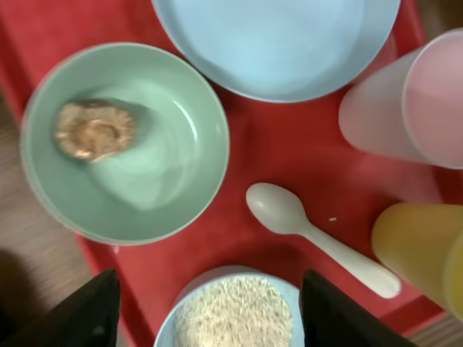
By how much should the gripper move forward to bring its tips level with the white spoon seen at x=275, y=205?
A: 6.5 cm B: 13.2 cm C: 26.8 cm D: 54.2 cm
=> B: 13.2 cm
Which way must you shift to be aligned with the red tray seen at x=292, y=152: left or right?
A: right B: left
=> A: right
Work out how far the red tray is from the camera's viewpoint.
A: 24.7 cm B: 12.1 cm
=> A: 24.7 cm
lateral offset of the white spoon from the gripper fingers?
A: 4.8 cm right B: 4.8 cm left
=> A: 4.8 cm right
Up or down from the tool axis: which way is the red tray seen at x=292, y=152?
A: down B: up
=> A: down
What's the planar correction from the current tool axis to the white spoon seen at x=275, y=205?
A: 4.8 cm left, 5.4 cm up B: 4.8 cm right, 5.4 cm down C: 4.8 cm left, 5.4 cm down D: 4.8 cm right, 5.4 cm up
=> B: 4.8 cm right, 5.4 cm down
